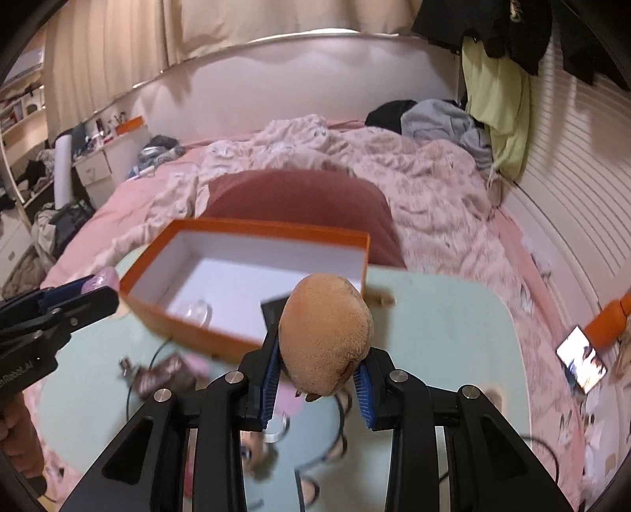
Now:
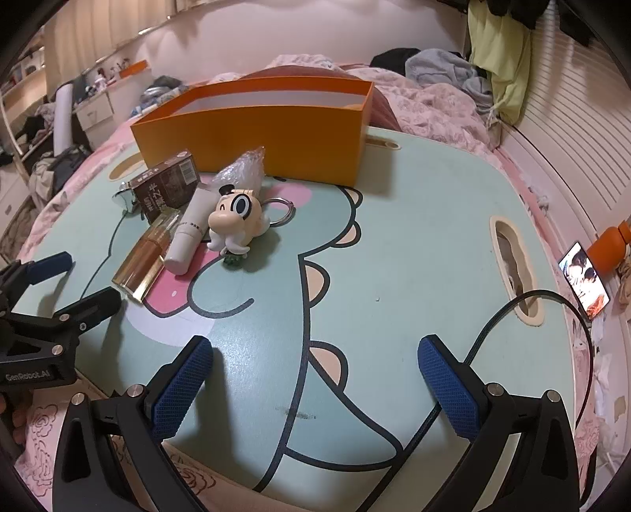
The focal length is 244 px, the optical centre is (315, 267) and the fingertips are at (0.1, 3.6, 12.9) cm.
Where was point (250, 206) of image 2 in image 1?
[251, 453]
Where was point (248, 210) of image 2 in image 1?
[249, 457]
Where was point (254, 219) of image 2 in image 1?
[255, 457]
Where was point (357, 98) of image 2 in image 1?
[354, 257]
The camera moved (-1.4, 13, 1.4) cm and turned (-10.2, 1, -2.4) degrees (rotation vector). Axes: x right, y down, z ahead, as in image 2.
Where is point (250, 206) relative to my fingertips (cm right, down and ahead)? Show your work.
In image 1: (251, 453)
Lens distortion: too large to triangulate
Depth by eye ≈ 12.8 cm
Right of the camera ≈ -3.6 cm
Down from the camera ≈ -3.4 cm
From the fingertips = (right, down, depth) − fingertips = (-3.6, -3.4, 12.8) − (0.1, 3.6, 12.9) = (-3.7, -7.0, -0.1) cm
Between the fingers? no
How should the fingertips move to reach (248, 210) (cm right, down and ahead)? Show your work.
In image 1: (249, 457)
Lens distortion: too large to triangulate
Depth by eye ≈ 12.6 cm
Right of the camera ≈ -3.7 cm
Down from the camera ≈ -3.1 cm
From the fingertips = (right, down, depth) − fingertips = (-3.7, -3.1, 12.6) − (0.1, 3.6, 12.9) = (-3.8, -6.7, -0.3) cm
Between the fingers? no
